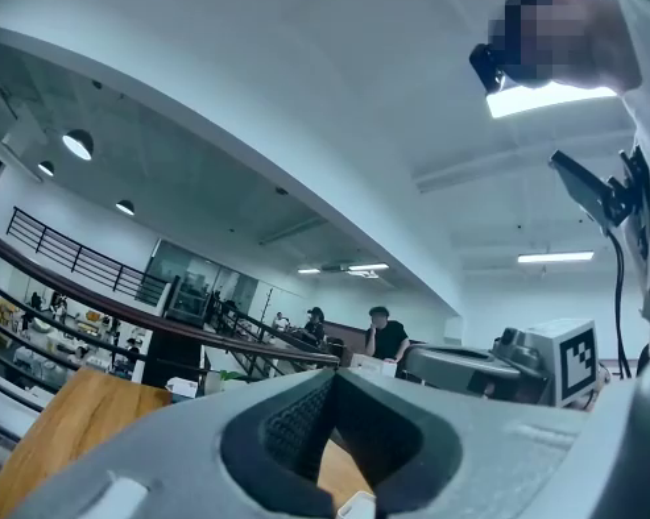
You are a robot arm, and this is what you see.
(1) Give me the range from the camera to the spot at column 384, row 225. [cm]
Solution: Approx. 223.8 cm
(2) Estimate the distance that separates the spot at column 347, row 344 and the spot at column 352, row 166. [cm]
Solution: Approx. 470.9 cm
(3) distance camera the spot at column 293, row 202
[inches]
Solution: Approx. 156.6 in
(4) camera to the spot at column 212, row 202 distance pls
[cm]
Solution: Approx. 438.2 cm
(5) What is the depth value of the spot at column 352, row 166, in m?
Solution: Approx. 2.002 m
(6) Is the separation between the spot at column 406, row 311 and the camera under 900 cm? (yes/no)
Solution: Yes
